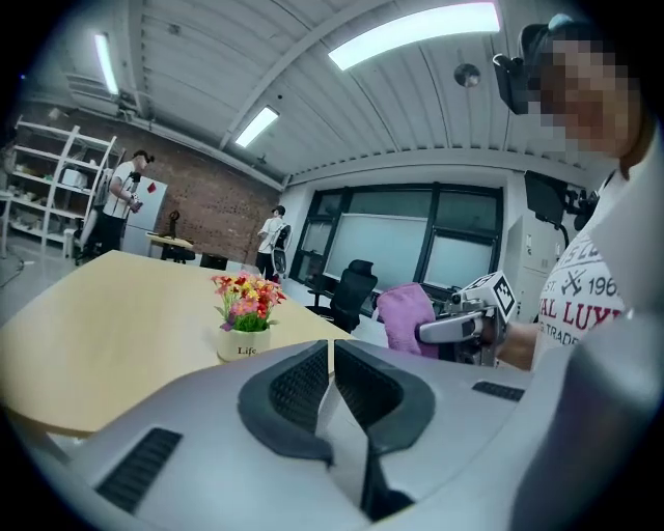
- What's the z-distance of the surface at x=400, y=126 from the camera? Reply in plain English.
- The surface at x=400, y=126 has a depth from the camera of 60.6 inches.
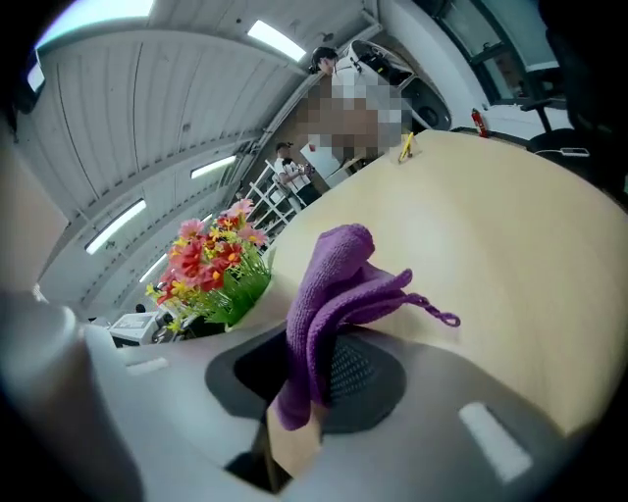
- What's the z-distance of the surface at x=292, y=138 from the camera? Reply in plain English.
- The surface at x=292, y=138 has a depth from the camera of 133.5 inches.
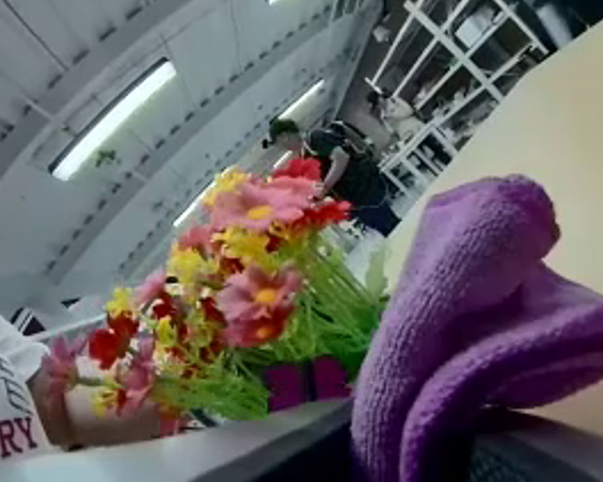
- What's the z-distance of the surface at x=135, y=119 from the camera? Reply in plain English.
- The surface at x=135, y=119 has a depth from the camera of 137.9 inches.
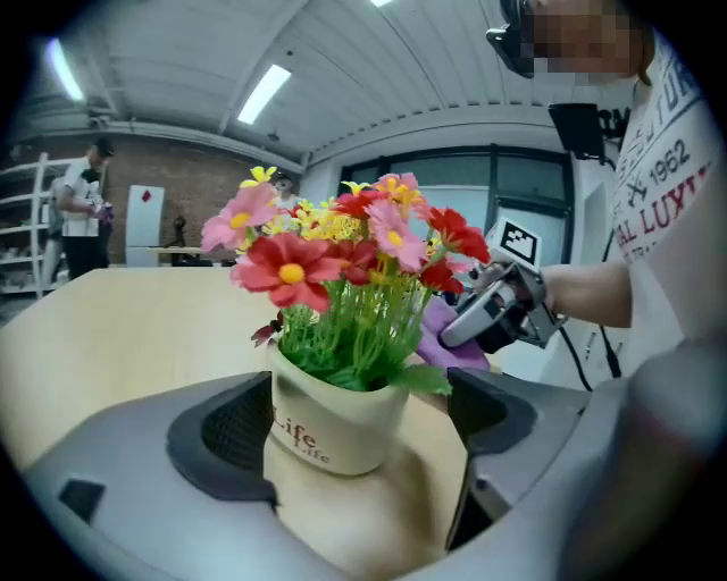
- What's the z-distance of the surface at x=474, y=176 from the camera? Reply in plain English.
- The surface at x=474, y=176 has a depth from the camera of 69.3 inches.
